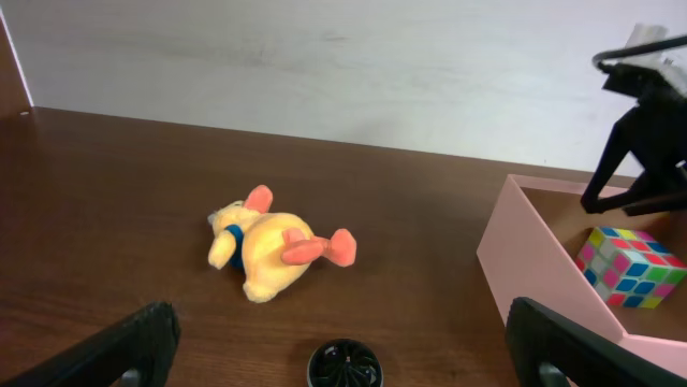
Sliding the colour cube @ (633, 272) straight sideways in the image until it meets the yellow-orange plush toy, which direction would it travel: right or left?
Left
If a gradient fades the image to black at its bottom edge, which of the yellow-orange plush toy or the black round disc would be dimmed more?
The black round disc
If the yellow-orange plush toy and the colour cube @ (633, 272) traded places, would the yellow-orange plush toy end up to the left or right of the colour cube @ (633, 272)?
Right
